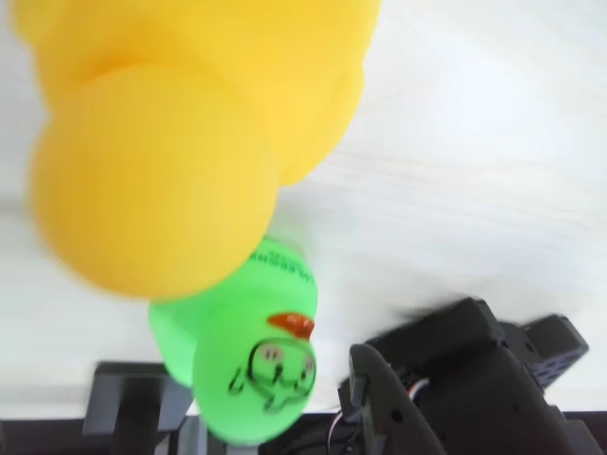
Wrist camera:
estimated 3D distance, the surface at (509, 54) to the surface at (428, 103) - 28 mm
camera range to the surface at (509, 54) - 124 mm
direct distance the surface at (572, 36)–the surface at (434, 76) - 45 mm
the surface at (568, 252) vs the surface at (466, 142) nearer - the surface at (466, 142)
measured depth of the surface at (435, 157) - 137 mm
